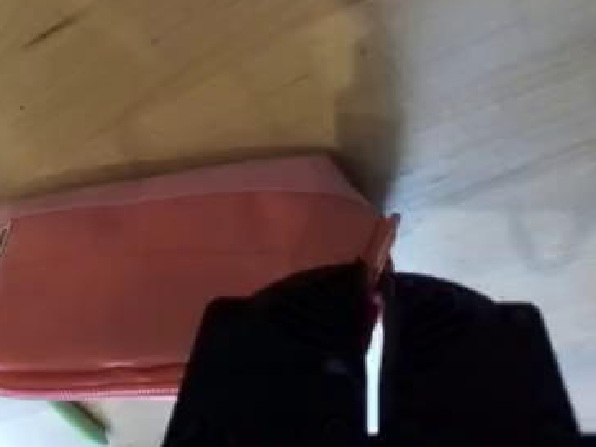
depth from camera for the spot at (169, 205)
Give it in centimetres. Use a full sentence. Measured from the camera, the spot at (169, 205) is 24.5 cm away.
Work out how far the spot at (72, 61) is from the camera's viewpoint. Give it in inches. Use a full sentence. From the viewpoint of this photo, the spot at (72, 61) is 10.3 in away.
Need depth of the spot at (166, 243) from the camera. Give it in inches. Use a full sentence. Seen from the camera, the spot at (166, 243) lies at a depth of 9.4 in.
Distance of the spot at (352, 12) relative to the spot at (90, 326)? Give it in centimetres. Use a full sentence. Between the spot at (90, 326) and the spot at (352, 12), the distance is 15.1 cm.
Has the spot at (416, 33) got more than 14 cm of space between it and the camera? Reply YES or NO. YES.
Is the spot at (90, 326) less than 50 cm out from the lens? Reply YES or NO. YES.
